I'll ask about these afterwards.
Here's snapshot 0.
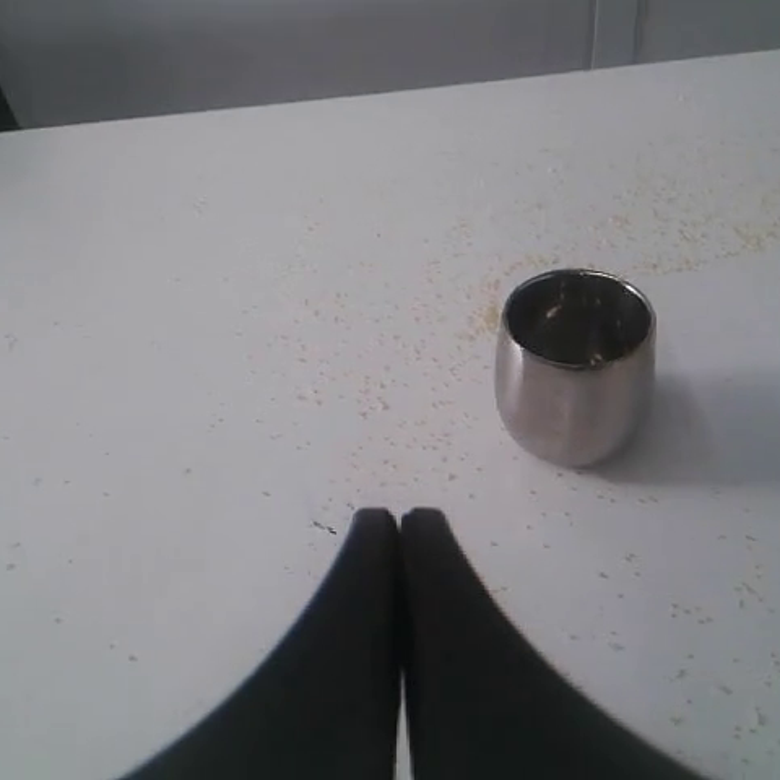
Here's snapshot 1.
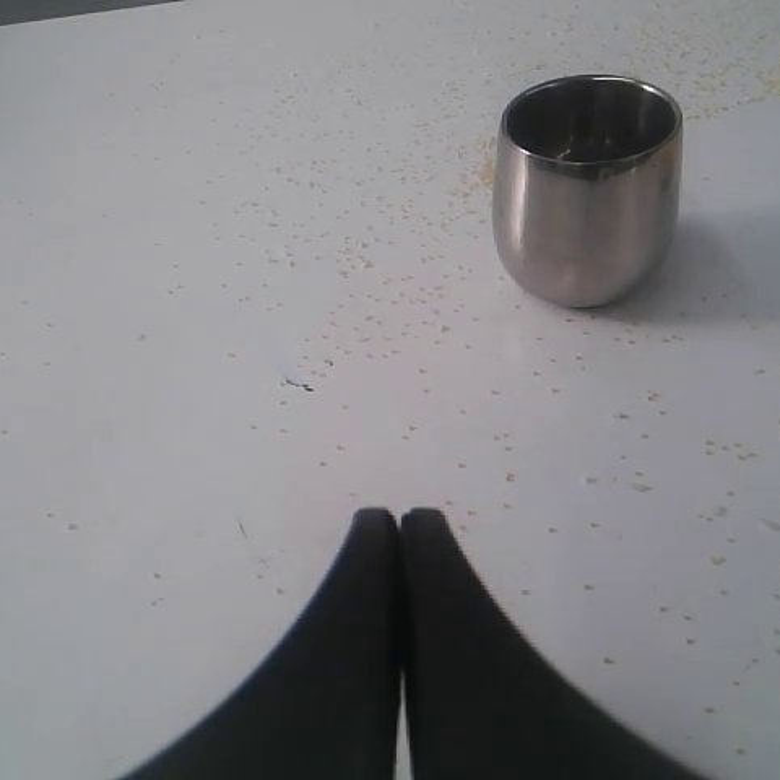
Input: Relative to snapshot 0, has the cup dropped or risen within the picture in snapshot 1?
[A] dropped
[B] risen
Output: B
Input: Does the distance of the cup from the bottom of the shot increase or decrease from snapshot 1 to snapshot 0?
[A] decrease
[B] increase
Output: A
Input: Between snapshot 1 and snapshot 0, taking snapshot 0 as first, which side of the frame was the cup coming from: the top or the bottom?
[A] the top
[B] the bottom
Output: B
